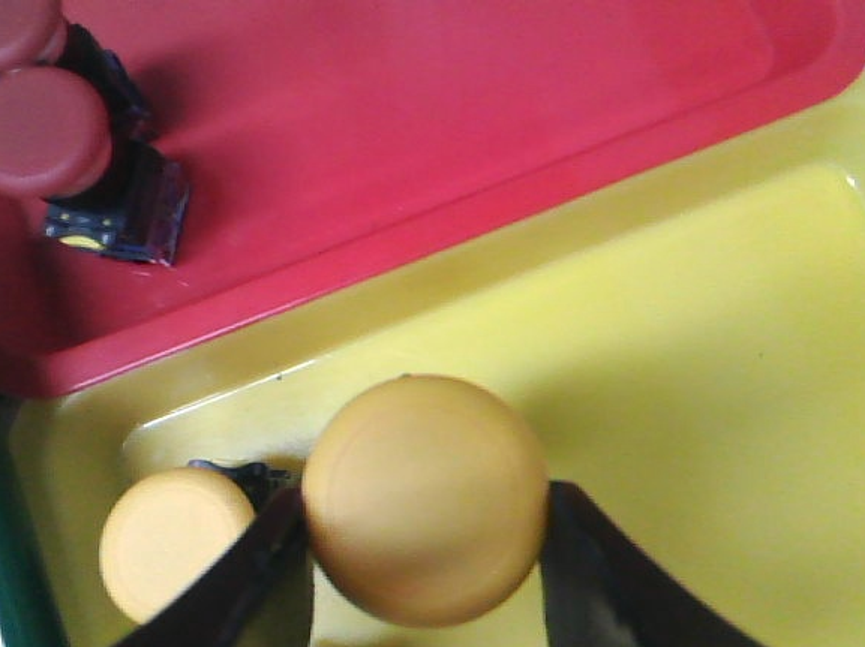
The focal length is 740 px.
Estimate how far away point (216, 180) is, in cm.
27.4
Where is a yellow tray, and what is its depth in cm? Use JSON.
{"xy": [693, 328], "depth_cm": 25.9}
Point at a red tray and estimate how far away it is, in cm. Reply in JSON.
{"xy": [354, 138], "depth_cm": 27.6}
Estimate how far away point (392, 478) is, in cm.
10.8
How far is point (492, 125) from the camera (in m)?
0.28
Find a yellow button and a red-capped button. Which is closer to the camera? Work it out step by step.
Yellow button: pixel (426, 480), depth ≈ 10.8 cm
Red-capped button: pixel (36, 131), depth ≈ 19.9 cm
Comparison: 10.8 < 19.9
Answer: yellow button
